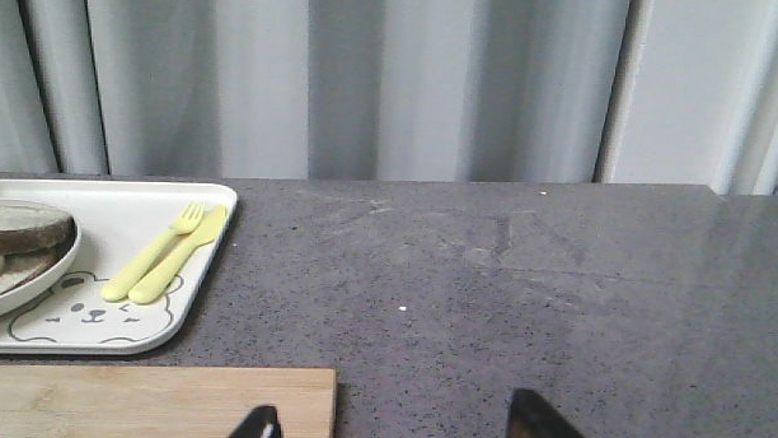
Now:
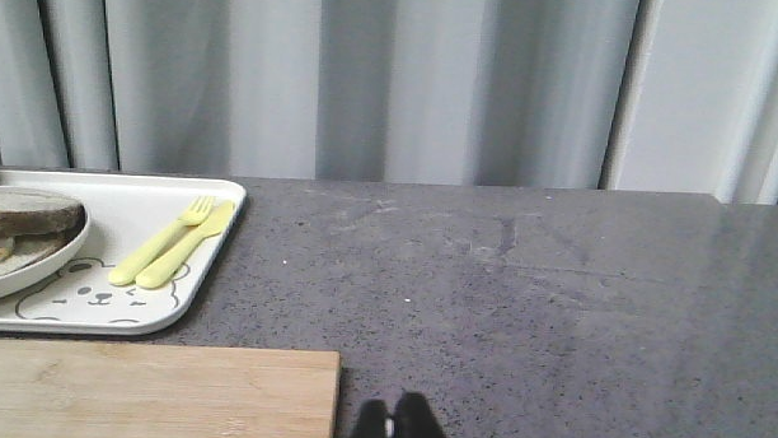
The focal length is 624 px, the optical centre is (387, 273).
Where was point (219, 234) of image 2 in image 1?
[212, 242]
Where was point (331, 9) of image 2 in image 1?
[319, 6]
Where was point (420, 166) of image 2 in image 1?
[413, 162]
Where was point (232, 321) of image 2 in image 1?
[226, 336]
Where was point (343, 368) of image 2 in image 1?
[340, 384]
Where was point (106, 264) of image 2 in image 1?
[98, 277]
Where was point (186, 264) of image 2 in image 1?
[179, 275]
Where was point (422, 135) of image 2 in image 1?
[415, 132]
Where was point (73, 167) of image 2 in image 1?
[62, 172]
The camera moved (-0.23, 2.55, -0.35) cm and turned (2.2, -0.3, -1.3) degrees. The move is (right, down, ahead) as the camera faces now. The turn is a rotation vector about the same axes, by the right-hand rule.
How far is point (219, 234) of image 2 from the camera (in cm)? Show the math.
Same point in image 1: (212, 242)
Lens distortion: small
With the camera's turn undone = (212, 242) rotated by (-2.2, 0.3, 1.3) degrees = (216, 262)
Disparity in y = 262 - 234 = 28 px
Pixels from centre = 262 - 273 = -11 px
Depth = (focal length × move down - pixels from centre × move ahead) / disparity = (624 × 2.55 - (-11) × (-0.35)) / 28 = (1591.2 - 3.85) / 28 = 1587.35 / 28 = 56.7 cm
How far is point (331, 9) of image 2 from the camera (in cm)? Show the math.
Same point in image 1: (319, 6)
Lens distortion: small
With the camera's turn undone = (319, 6) rotated by (-2.2, 0.3, 1.3) degrees = (329, 33)
Disparity in y = 33 - 9 = 24 px
Pixels from centre = 33 - 273 = -240 px
Depth = (focal length × move down - pixels from centre × move ahead) / disparity = (624 × 2.55 - (-240) × (-0.35)) / 24 = (1591.2 - 84) / 24 = 1507.2 / 24 = 62.8 cm
